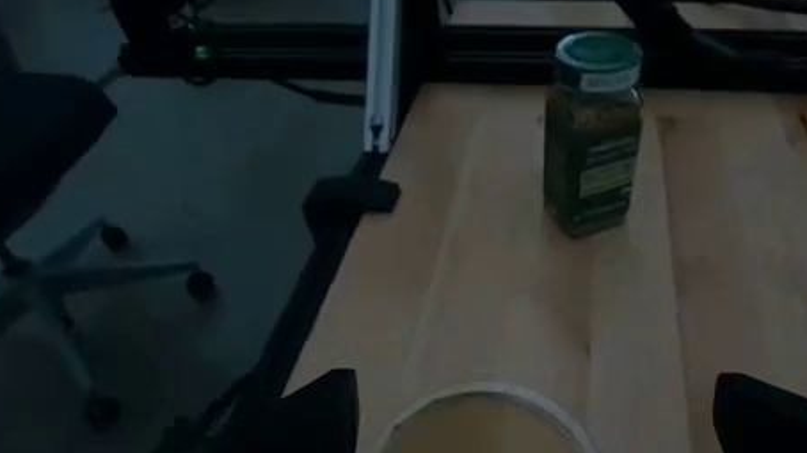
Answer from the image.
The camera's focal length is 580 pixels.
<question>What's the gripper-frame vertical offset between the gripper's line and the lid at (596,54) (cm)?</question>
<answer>6.6 cm up</answer>
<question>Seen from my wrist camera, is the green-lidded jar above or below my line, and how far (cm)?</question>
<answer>2.3 cm up</answer>
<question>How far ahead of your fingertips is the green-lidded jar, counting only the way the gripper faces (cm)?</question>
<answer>21.9 cm</answer>
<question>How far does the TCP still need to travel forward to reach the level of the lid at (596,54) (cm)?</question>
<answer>21.9 cm</answer>
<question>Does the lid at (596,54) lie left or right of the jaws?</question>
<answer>Right</answer>
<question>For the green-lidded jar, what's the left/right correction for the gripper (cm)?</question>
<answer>4.1 cm right</answer>
